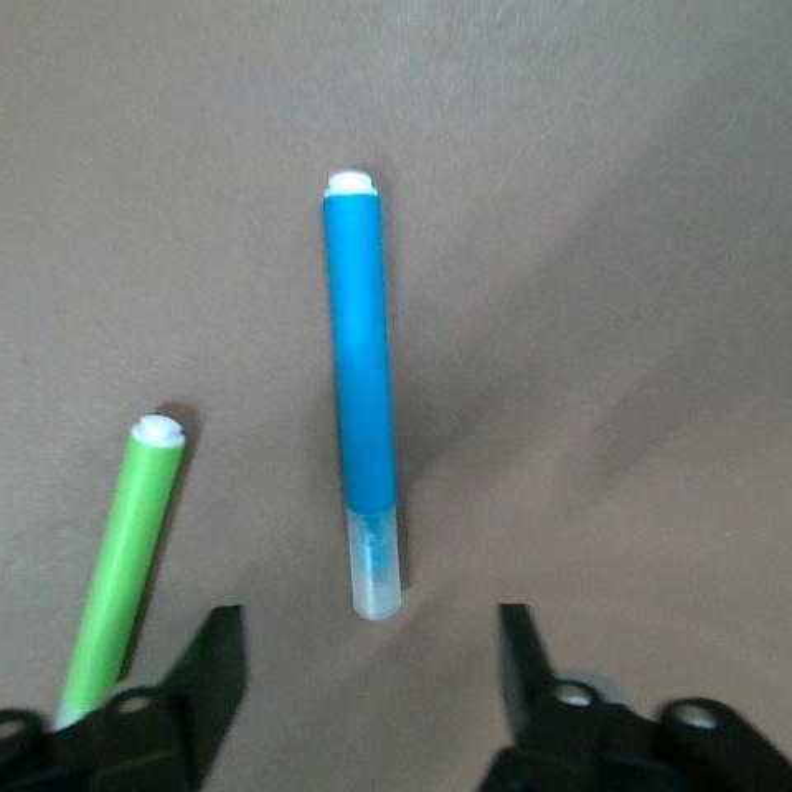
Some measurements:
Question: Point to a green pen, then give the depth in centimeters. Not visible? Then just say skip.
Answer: (127, 553), 19 centimetres

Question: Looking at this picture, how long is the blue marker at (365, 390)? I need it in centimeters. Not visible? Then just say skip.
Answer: 14 centimetres or so.

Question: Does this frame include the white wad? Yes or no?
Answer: No

